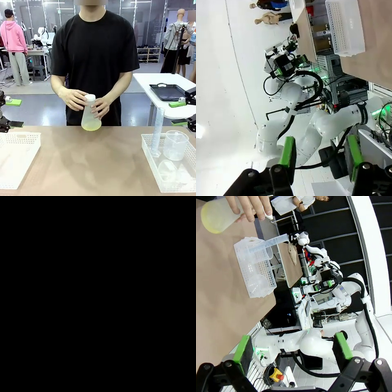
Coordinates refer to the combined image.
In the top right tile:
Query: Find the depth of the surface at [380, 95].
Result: Roughly 2.8 feet.
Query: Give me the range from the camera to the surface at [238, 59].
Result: Roughly 14.1 feet.
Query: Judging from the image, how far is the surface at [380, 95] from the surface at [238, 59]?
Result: Roughly 13.4 feet.
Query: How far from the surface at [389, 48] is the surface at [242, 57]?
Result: Roughly 14.0 feet.
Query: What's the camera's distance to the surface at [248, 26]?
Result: Roughly 13.6 feet.
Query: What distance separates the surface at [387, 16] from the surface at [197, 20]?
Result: Roughly 15.9 feet.
